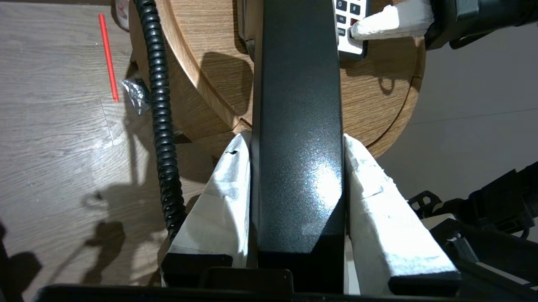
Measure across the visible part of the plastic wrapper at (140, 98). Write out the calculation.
Physical size ~ 11.5 cm
Edge pixels: (130, 78), (147, 111)
Size in the image = sqrt((147 - 130)**2 + (111 - 78)**2) = 37 px
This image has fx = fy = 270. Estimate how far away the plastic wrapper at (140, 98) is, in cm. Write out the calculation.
Depth = focal length * physical size / size in the image = 270 * 11.5 / 37 = 83.9 cm
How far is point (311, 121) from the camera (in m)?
0.104
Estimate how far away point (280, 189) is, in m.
0.094
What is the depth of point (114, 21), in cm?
84.7
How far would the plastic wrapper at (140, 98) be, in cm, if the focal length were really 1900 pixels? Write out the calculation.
Depth = focal length * physical size / size in the image = 1900 * 11.5 / 37 = 590.5 cm
